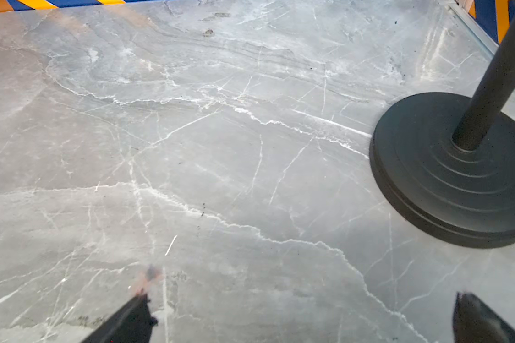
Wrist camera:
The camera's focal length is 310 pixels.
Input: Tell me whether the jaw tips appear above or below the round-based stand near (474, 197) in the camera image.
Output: below
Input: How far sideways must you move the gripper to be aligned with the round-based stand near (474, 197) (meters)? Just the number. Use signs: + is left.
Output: -0.102
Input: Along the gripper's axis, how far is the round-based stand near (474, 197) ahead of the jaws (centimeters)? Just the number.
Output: 8.8
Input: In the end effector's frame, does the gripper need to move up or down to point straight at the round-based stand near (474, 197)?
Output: down
